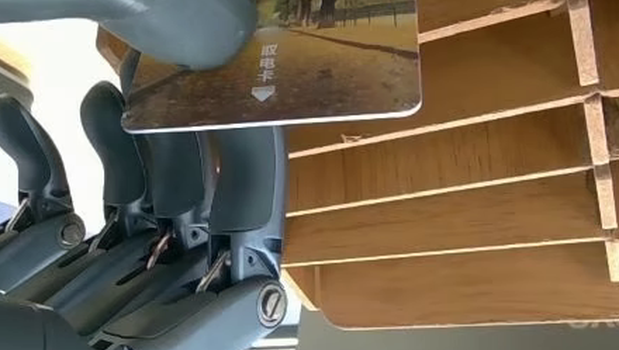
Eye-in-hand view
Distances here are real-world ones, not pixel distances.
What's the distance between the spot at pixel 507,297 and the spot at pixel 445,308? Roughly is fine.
roughly 0.02 meters
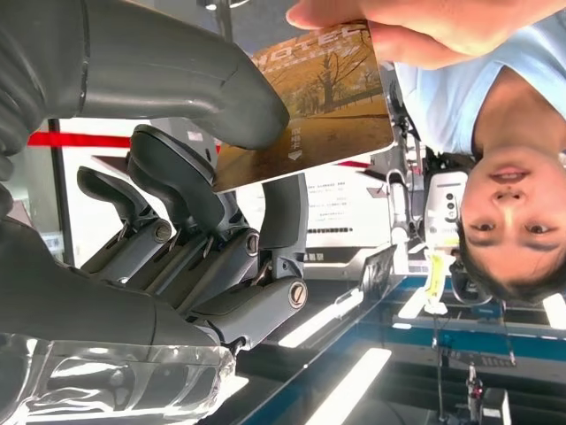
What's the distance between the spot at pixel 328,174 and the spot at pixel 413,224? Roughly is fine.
roughly 3.95 meters
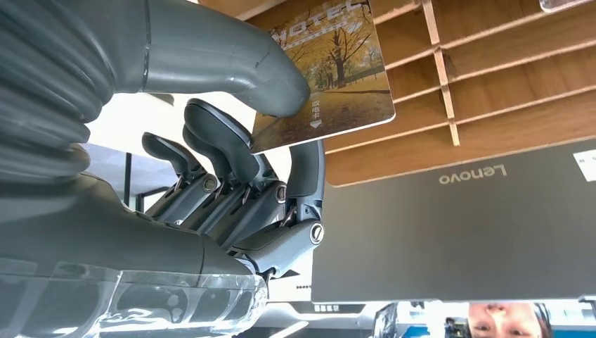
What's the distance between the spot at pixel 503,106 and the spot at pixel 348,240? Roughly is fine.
roughly 0.21 meters
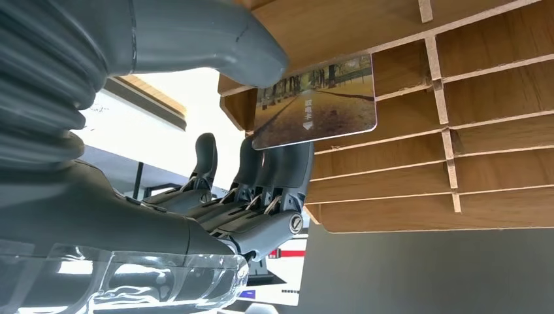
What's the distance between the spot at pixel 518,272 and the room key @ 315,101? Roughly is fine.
roughly 0.27 meters
